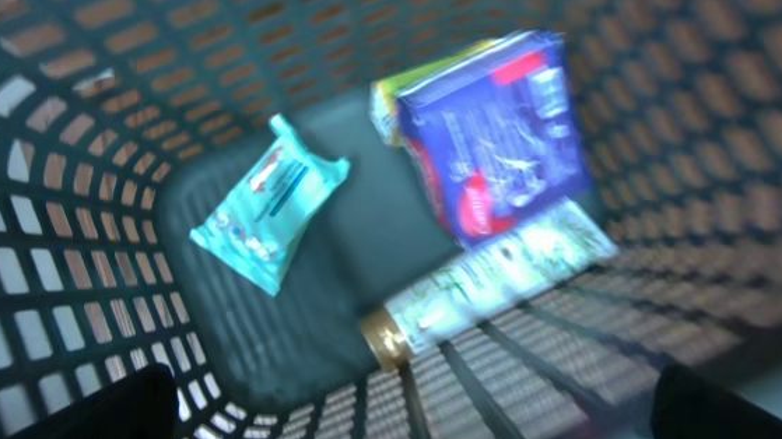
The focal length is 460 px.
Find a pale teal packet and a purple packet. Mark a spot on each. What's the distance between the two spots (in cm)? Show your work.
Pale teal packet: at (252, 229), depth: about 37.1 cm
Purple packet: at (491, 132), depth: about 32.1 cm
Difference in the image plane: about 19.9 cm
Depth difference = 37.1 - 32.1 = 5.0 cm
Straight-line distance = sqrt(difference in the image plane^2 + depth difference^2) = sqrt(19.9^2 + 5.0^2) = 20.5 cm
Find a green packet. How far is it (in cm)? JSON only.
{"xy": [385, 88], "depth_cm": 36.3}
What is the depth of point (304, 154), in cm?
37.5
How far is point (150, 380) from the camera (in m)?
0.09
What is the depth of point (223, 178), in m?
0.39
